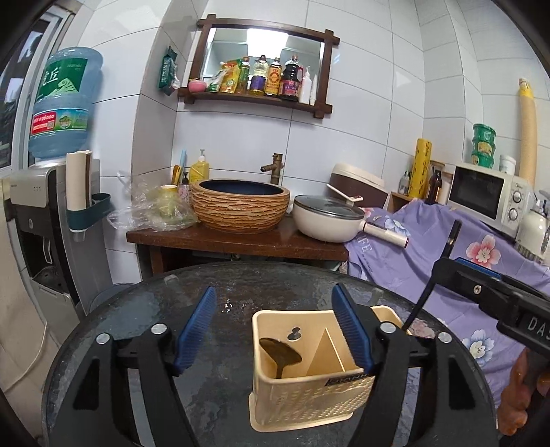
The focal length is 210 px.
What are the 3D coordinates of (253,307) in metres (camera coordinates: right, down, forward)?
(-0.042, 0.150, 0.395)

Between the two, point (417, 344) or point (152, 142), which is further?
point (152, 142)

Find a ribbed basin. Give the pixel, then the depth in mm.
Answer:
(241, 206), 655 mm

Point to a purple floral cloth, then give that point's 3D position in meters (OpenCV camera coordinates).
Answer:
(430,247), at (0.645, 0.068, 0.701)

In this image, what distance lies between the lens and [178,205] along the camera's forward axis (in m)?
0.700

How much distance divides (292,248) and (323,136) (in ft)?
2.211

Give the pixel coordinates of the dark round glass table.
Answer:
(223, 295)

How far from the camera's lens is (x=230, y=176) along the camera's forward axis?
1.035 m

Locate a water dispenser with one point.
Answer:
(45, 213)

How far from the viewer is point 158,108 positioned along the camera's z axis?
26.64 inches

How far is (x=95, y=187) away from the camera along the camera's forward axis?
1.836 ft

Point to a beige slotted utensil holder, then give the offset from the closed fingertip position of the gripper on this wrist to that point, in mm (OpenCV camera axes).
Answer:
[309,395], offset (27, 90, -8)

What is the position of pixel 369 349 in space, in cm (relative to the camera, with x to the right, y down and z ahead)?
(3.5, 4.4, 6.4)

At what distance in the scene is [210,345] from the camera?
28.9cm

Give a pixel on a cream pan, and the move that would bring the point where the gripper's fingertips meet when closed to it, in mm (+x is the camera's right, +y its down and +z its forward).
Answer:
(327, 220), offset (175, -72, 561)

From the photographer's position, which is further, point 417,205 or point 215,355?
point 417,205

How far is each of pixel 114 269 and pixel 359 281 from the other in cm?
94.3

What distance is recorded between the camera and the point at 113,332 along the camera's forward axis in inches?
9.71

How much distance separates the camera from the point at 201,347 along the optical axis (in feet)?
0.921

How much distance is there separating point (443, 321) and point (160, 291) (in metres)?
0.846

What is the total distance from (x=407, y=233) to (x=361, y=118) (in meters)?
0.705

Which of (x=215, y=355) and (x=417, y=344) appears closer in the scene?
(x=417, y=344)

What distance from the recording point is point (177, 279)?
0.436 m
